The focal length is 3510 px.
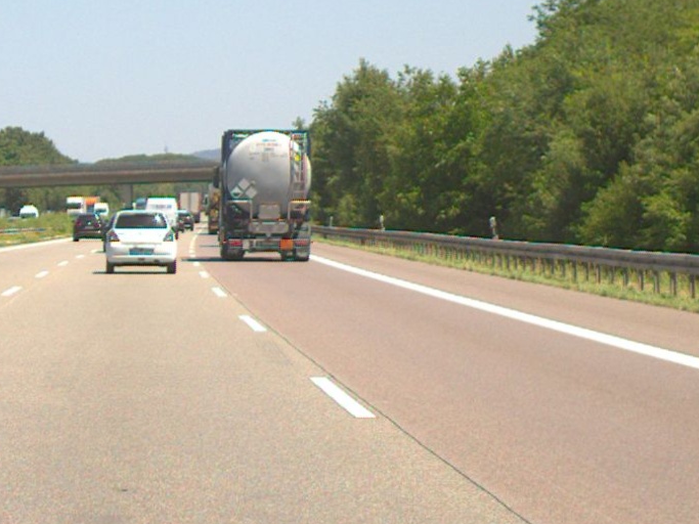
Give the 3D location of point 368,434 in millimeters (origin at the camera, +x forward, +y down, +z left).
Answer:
(23091, 1123, -124)

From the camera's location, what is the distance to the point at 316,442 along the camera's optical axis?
2235cm

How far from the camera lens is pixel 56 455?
2071 cm

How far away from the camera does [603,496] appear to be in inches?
723

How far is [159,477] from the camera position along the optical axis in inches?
764

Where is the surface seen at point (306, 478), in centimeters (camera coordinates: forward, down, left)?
(1948, 119, 24)

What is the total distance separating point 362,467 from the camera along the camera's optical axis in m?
20.1

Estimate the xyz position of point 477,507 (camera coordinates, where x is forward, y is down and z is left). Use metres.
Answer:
(17.59, 1.22, -0.64)

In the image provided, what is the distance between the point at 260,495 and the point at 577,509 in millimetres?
1720

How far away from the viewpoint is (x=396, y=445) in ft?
72.0

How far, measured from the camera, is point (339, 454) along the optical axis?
2121 centimetres

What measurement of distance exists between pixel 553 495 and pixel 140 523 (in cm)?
273

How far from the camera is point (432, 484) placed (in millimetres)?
19098

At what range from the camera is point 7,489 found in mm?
18421
